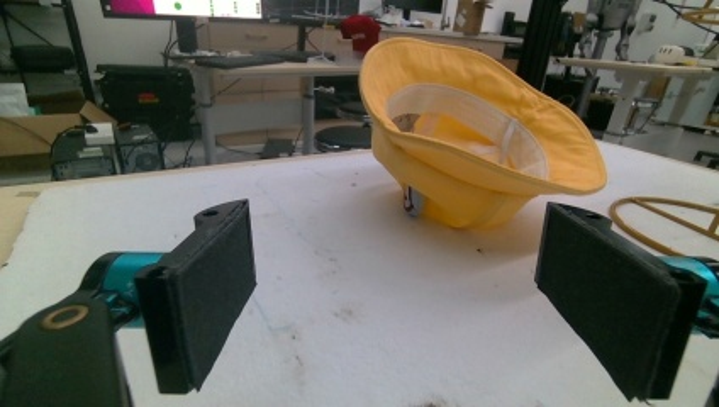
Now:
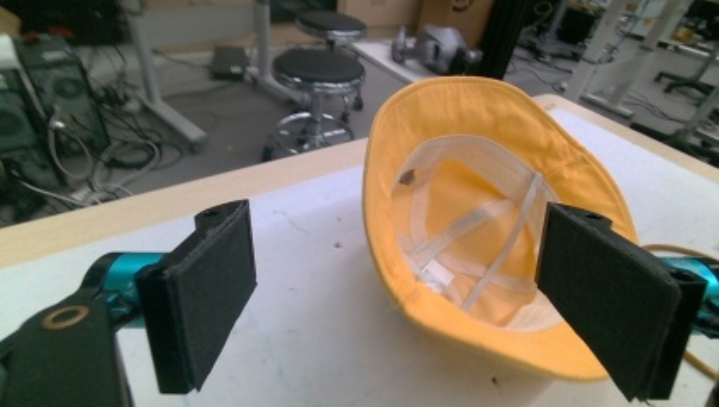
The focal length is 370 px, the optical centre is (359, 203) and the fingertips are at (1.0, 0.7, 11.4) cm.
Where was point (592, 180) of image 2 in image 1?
[558, 118]
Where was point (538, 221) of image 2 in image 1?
[517, 155]
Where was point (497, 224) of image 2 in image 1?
[486, 157]
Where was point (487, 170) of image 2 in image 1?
[473, 121]
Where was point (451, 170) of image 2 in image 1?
[448, 129]
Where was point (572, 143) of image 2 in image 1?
[540, 96]
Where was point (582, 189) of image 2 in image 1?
[550, 124]
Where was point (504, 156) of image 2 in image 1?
[484, 107]
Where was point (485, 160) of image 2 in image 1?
[470, 112]
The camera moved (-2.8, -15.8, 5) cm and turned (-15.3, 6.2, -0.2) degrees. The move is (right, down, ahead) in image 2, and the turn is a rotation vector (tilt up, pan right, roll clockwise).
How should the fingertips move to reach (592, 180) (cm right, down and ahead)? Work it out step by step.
Match in image 1: (558, 118)
Lens distortion: small
Without the rotation = (558, 118) rotated by (15.3, -6.2, 0.2) degrees = (526, 13)
Disparity in y = 13 − 180 = -167 px
Pixels from centre = 13 − 203 = -190 px
Depth = (focal length × move down − pixels from centre × move ahead) ÷ disparity = (370 × (-15.8) − (-190) × 5) ÷ (-167) = (-5846 − (-950)) ÷ (-167) = -4896 ÷ (-167) = 29.3 cm
Right of the camera ≈ 18.7 cm
Down from the camera ≈ -1.8 cm
From the fingertips = (right, down, depth) − fingertips = (18.7, -1.8, 29.3) − (1.0, 0.7, 11.4) = (17.7, -2.5, 17.9) cm
Between the fingers? no
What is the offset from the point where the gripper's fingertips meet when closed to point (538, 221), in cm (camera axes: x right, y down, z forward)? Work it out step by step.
Match in image 1: (517, 155)
Lens distortion: small
Without the rotation = (517, 155) rotated by (15.3, -6.2, 0.2) degrees = (481, 53)
Disparity in y = 53 − 221 = -168 px
Pixels from centre = 53 − 203 = -150 px
Depth = (focal length × move down − pixels from centre × move ahead) ÷ disparity = (370 × (-15.8) − (-150) × 5) ÷ (-168) = (-5846 − (-750)) ÷ (-168) = -5096 ÷ (-168) = 30.3 cm
Right of the camera = (x − centre x) × depth ÷ focal length = (538 − 359) × 30.3 ÷ 370 = 14.7 cm
Down from the camera = (y − centre y) × depth ÷ focal length = (221 − 203) × 30.3 ÷ 370 = 1.5 cm
From the fingertips = (right, down, depth) − fingertips = (14.7, 1.5, 30.3) − (1.0, 0.7, 11.4) = (13.7, 0.8, 18.9) cm
Between the fingers? no
